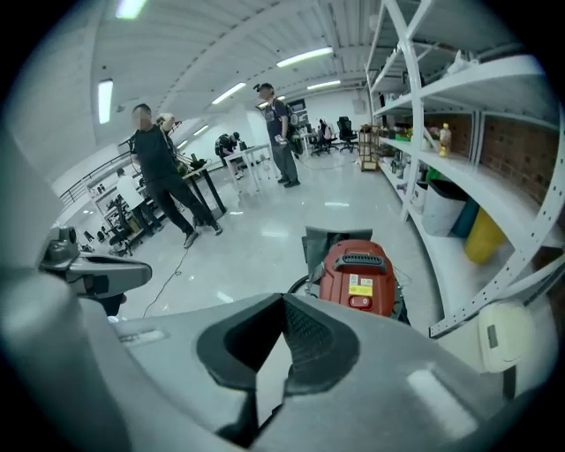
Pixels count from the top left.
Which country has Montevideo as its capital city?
Uruguay

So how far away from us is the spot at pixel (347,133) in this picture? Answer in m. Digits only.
3.77

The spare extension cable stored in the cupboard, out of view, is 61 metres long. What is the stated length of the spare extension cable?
61 metres

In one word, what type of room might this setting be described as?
Workshop

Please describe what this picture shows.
The picture shows a wide-angle view past a gripper into a bright indoor workspace with several people, a red and black machine on the floor, and metal shelving on the right.

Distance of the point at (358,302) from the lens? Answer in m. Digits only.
0.26

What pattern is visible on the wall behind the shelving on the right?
A brick pattern

